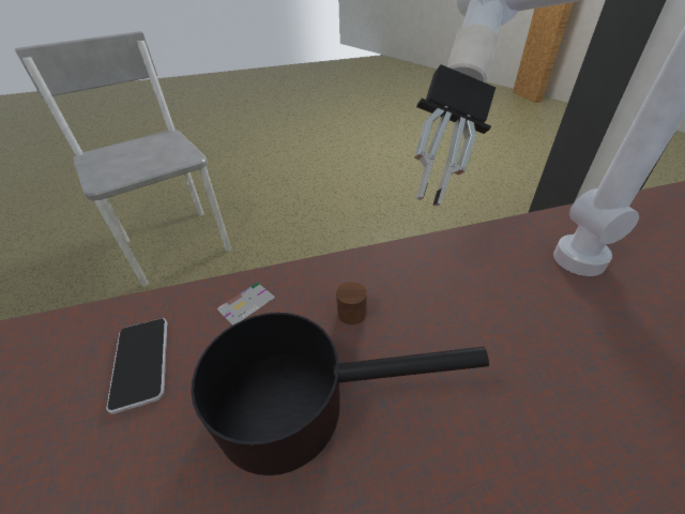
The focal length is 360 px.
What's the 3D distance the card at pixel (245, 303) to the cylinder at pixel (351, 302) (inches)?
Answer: 7.7
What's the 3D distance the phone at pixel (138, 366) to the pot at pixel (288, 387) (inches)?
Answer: 8.9
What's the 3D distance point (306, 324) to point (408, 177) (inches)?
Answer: 72.8
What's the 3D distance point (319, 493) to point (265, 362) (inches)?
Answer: 7.4
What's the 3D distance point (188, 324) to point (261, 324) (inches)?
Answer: 7.0
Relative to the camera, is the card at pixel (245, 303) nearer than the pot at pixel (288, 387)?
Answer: Nope
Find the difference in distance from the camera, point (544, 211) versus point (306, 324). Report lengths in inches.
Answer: 12.7
